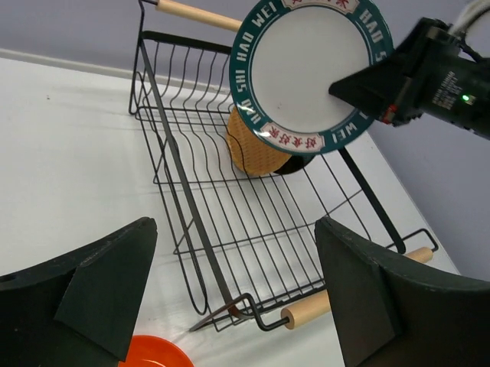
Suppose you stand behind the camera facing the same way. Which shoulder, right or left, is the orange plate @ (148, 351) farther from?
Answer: right
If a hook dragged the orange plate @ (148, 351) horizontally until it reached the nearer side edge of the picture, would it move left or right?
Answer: left
